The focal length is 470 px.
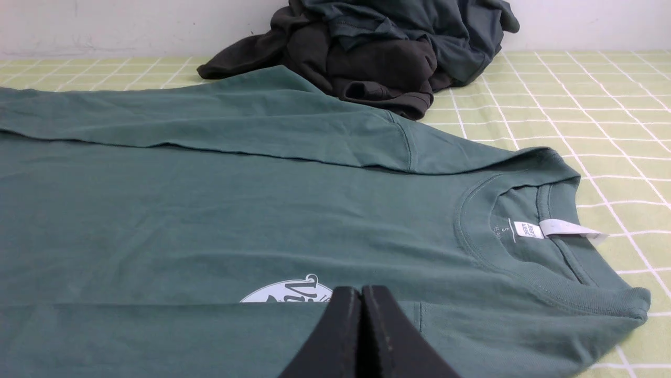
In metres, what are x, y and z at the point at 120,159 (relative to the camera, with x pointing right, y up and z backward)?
(-0.216, 0.037, -0.457)

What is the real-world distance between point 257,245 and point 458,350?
0.533 feet

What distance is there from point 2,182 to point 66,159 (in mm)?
56

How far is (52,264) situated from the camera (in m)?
0.347

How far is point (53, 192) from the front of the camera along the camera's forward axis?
0.416m

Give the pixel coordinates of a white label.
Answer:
[569, 229]

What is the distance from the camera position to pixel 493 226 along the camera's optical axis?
373 millimetres

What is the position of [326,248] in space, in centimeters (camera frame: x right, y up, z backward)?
(-1.4, -3.8, -35.4)

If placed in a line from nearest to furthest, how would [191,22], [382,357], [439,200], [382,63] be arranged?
[382,357]
[439,200]
[382,63]
[191,22]

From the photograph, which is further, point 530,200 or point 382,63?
point 382,63

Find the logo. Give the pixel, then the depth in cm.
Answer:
(288, 291), 32.2 cm

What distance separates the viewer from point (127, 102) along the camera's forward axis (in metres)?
0.549

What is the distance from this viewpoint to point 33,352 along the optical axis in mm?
288

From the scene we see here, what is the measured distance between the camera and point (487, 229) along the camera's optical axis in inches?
14.41

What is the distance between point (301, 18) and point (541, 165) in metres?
0.333

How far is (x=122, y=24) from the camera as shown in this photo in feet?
2.460

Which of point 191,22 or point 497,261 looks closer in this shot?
point 497,261

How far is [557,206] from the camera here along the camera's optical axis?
39.3cm

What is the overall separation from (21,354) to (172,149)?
234 mm
